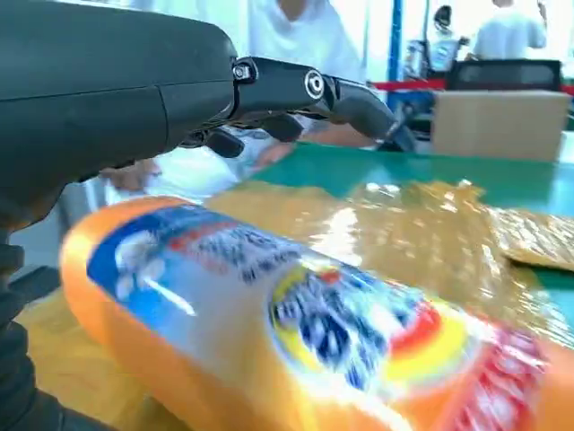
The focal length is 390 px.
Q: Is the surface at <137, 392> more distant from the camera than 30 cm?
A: no
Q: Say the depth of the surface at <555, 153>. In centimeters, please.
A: 66.1 cm
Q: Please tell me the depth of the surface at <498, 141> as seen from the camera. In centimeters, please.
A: 68.6 cm
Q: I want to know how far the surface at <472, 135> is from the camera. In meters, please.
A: 0.699 m
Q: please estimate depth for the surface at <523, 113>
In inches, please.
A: 26.2 in
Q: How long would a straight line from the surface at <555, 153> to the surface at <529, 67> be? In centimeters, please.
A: 134.7 cm
